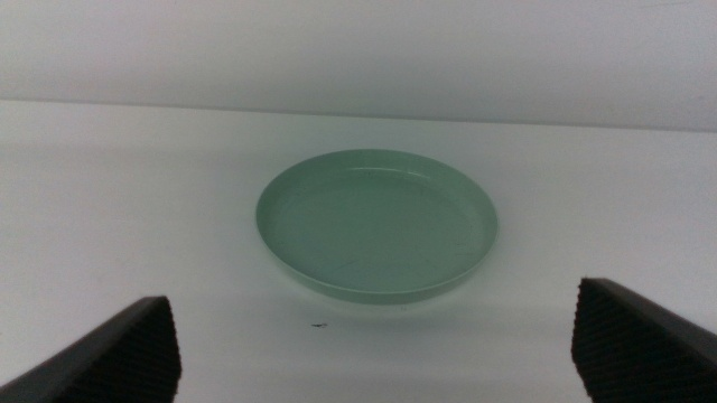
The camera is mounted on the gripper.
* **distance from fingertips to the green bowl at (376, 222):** 12 inches
